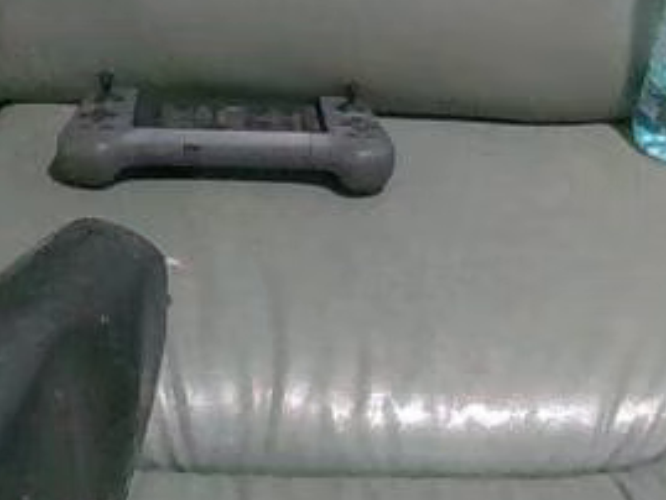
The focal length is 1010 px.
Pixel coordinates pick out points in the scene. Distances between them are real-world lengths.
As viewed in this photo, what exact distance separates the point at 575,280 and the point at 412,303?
10.5 cm

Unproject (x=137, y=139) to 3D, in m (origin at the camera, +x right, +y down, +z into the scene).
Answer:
(-0.120, -0.069, 0.632)

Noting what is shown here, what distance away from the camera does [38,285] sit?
8.1 cm

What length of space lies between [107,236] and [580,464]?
0.454m

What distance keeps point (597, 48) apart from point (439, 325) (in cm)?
30.4

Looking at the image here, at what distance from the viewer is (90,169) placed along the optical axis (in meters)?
0.629

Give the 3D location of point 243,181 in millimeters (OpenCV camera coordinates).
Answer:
(-57, -45, 656)

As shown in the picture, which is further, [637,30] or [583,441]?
[637,30]

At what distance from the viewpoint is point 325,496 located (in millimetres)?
475

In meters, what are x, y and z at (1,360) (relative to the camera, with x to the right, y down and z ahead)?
(-0.022, 0.007, 0.070)

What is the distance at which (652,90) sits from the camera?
73.4cm

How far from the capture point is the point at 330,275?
1.912 feet

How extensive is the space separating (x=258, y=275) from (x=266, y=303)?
0.075ft

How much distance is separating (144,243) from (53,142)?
0.623 metres

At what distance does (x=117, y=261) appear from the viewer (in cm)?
8.9

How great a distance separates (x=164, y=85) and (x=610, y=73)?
0.334 m

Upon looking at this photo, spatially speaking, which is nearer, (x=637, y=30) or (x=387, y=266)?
(x=387, y=266)

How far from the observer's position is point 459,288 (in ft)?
1.914

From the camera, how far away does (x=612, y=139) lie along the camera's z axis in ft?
2.471

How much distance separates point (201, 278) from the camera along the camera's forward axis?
57.2cm
